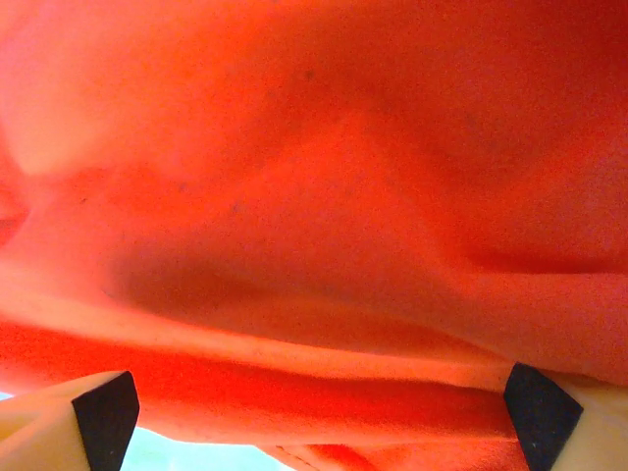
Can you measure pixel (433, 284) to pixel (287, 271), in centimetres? Roughly 3.6 cm in a straight line.
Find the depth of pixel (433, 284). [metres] It's 0.087 m away.
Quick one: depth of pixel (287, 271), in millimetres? Its depth is about 99 mm.
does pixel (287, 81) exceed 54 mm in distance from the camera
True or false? True.
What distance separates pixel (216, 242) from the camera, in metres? It's roughly 0.104 m from the lens.
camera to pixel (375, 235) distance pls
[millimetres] Around 90 mm.
